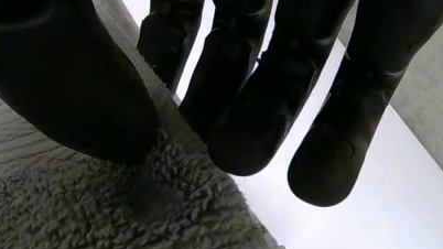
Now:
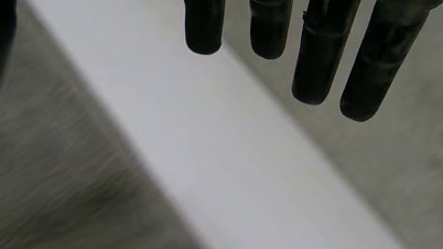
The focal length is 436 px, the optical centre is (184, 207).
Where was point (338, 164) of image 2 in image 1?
[422, 133]
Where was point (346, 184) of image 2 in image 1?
[430, 156]
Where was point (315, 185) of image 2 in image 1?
[390, 152]
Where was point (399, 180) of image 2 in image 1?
out of view
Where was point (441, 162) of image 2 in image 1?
out of view
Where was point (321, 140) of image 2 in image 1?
[404, 104]
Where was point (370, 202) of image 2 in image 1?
out of view
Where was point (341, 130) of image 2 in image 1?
[429, 93]
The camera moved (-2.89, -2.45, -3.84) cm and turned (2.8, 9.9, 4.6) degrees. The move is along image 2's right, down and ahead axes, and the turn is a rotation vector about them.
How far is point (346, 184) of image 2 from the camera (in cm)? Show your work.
In image 1: (430, 156)
Lens distortion: small
Corrected for the turn = (430, 156) rotated by (-2.8, -9.9, -4.6) degrees = (334, 165)
Parallax in y = 165 - 184 = -19 px
Pixels from centre = 165 - 207 = -42 px
Depth = (focal length * move down - pixels from centre * move ahead) / parallax = (436 * (-2.45) - (-42) * (-3.84)) / (-19) = (-1068.2 - 161.28) / (-19) = -1229.48 / (-19) = 64.7 cm
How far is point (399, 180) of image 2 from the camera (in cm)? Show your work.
In image 1: out of view, so can't triangulate
Depth by eye: about 60.8 cm
